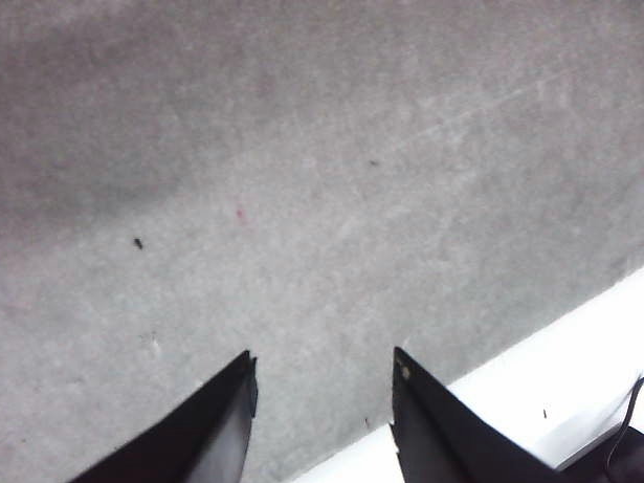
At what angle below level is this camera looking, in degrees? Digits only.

64

